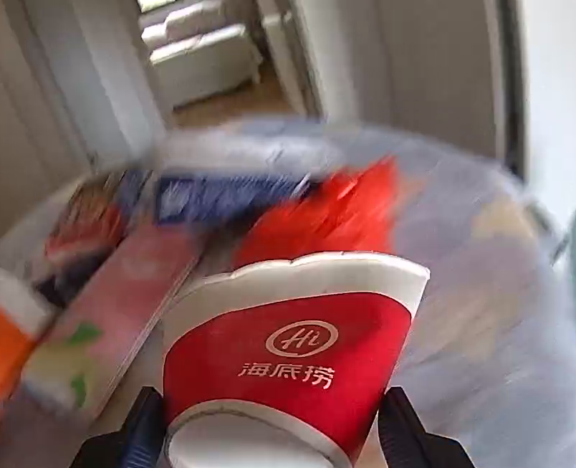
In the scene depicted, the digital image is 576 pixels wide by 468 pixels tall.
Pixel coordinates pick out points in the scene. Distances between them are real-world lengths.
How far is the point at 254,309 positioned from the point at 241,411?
0.04 meters

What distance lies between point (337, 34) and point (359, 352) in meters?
1.03

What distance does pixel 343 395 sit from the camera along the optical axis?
0.10 metres

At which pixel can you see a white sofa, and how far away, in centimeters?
(198, 41), 353.3 centimeters

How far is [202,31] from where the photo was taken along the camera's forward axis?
413.0 centimetres

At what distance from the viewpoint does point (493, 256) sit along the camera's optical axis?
0.24 metres

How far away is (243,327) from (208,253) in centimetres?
15.8

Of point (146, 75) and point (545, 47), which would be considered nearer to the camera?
point (545, 47)

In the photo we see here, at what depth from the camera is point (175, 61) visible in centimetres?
342.9

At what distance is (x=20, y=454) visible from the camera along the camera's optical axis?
20.2cm

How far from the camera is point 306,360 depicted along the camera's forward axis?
0.350ft

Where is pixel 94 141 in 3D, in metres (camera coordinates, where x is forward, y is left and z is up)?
(2.264, 1.066, 0.540)

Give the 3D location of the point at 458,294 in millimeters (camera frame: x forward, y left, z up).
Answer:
(225, -92, -31)

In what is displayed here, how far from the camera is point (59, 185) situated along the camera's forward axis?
1.19m

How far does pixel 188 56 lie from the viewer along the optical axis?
3437 millimetres

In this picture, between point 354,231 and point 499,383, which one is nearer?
point 499,383

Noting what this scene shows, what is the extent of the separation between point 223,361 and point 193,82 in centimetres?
377.4

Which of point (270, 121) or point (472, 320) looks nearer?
point (472, 320)
